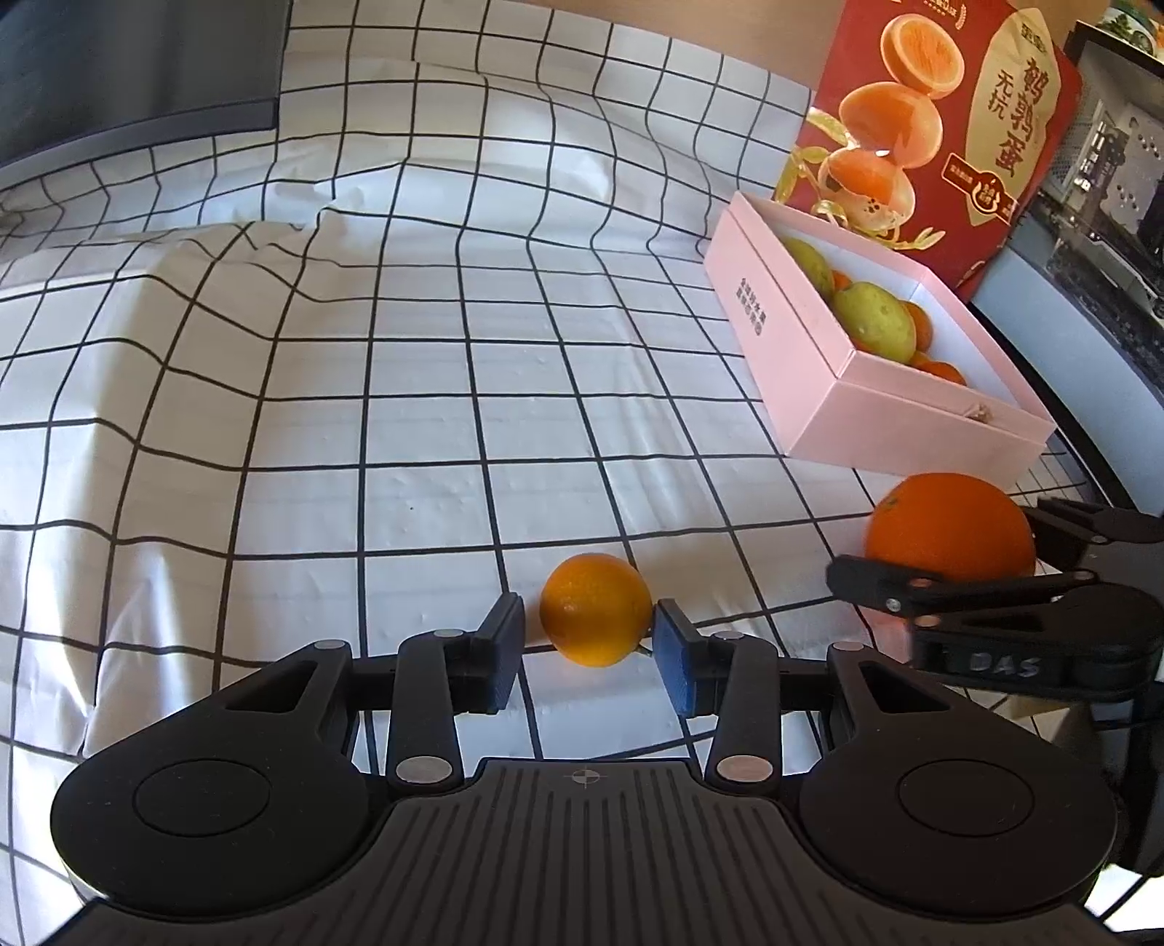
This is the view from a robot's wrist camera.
Judging by the image, how wide do you think the small orange at (595, 610) is? Report lengths in millimeters. Reply in plain English. Somewhere near 32 millimetres.
How far is the checked cloth from where the picture was taken? Report lengths in millimeters. Reply in plain English. 226 millimetres from the camera.
Can you tell me which is farther away, the pink box or the big orange at (950, 526)? Reply in plain English. It would be the pink box.
